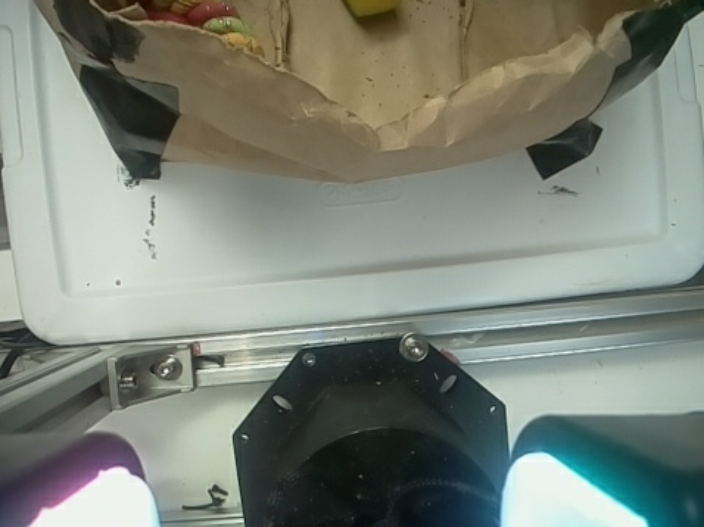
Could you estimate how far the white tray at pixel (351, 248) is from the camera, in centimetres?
I'd say 29.6cm.
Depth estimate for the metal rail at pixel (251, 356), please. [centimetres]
30.4cm or so.
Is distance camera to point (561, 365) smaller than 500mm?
yes
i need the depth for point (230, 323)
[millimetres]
Somewhere near 298mm.
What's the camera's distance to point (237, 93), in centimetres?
15.6cm.
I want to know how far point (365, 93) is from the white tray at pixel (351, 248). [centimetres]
Close to 9.1cm.
